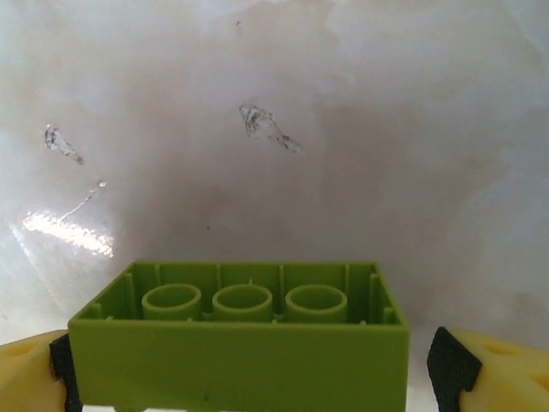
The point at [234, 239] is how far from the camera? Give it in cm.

10.2

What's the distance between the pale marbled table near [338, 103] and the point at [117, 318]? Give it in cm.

7.0

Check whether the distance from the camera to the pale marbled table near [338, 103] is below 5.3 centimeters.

No.

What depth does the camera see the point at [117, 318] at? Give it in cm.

8.8

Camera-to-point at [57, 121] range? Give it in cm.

9.7

